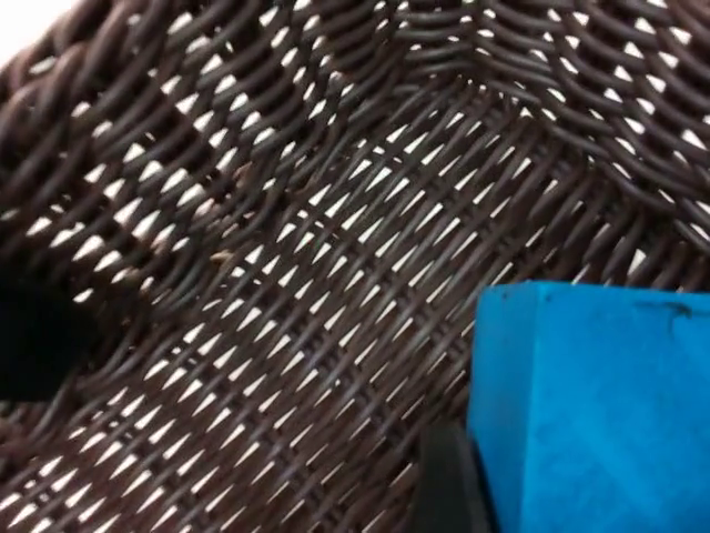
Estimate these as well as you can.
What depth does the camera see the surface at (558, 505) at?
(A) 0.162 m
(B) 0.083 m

B

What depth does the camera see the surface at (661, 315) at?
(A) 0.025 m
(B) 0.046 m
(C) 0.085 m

C

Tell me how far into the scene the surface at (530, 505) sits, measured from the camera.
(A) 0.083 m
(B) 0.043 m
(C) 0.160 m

A

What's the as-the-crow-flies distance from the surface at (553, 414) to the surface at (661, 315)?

0.019 m.

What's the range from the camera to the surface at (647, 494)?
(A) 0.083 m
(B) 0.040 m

A

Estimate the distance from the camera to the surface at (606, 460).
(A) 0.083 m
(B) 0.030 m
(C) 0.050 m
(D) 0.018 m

A

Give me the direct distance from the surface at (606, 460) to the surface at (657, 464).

0.006 m.

